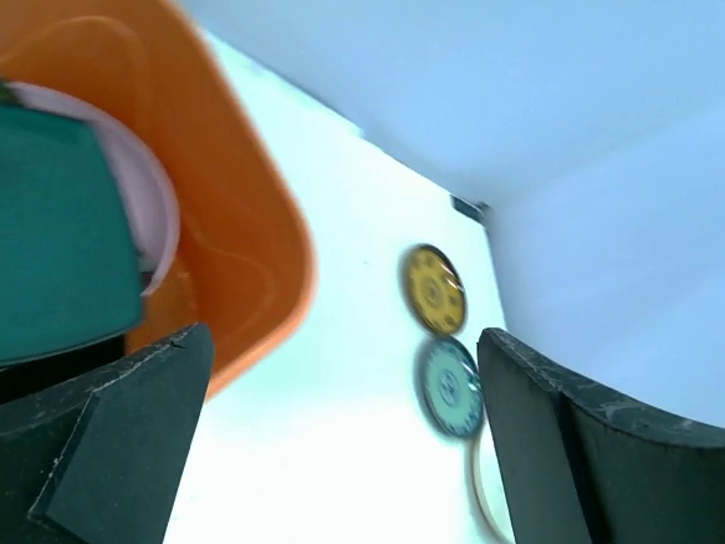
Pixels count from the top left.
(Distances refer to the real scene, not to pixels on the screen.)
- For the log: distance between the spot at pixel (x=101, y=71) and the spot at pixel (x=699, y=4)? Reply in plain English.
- I get 28.4 in.
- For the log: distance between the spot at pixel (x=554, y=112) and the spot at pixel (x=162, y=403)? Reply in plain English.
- I get 33.0 in.
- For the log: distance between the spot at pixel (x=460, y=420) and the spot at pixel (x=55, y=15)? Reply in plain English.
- I get 25.6 in.
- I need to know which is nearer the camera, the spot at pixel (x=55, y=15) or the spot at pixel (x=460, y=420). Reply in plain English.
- The spot at pixel (x=55, y=15) sits closer.
